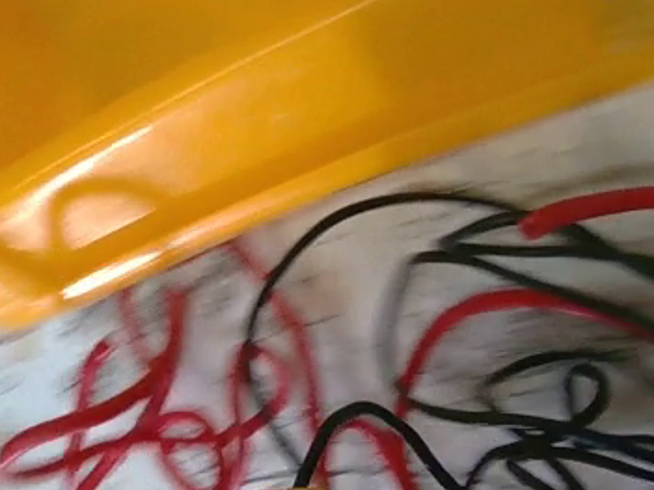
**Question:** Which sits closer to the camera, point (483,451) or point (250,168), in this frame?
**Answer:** point (250,168)

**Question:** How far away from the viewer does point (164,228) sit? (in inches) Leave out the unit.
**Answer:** 4.1

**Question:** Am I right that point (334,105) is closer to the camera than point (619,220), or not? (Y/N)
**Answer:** Y

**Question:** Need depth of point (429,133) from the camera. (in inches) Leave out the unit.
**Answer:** 3.6

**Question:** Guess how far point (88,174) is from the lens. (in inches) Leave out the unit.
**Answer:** 3.8

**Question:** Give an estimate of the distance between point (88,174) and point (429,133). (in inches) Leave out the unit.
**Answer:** 1.8

